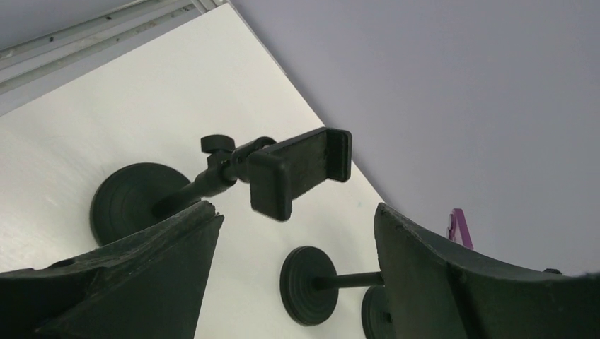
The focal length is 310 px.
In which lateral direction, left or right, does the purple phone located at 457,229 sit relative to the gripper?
Right!
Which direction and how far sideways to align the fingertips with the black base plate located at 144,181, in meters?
From here, 0.162 meters left.
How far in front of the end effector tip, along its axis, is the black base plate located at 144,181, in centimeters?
That'd be 10.9 centimeters.
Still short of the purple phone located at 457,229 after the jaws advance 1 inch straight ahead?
yes
